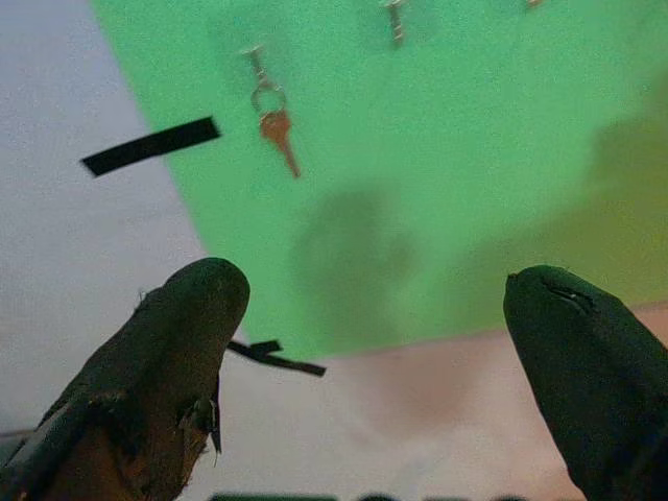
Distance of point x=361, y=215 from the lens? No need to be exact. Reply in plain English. Point x=361, y=215 sits 33 centimeters from the camera.
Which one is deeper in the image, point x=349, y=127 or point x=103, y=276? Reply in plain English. Between point x=349, y=127 and point x=103, y=276, the one that lies farther from the camera is point x=103, y=276.
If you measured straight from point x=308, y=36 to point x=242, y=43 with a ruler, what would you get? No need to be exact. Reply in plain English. Point x=308, y=36 and point x=242, y=43 are 4 centimeters apart.
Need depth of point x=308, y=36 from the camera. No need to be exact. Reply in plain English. The distance between the lens and point x=308, y=36 is 26 centimeters.
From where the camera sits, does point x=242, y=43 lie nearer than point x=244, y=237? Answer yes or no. yes
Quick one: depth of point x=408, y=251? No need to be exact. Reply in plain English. Relative to the camera, point x=408, y=251 sits at a depth of 35 centimeters.
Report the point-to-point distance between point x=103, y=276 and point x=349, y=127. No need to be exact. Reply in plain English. The 3D distance between point x=103, y=276 and point x=349, y=127 comes to 24 centimeters.
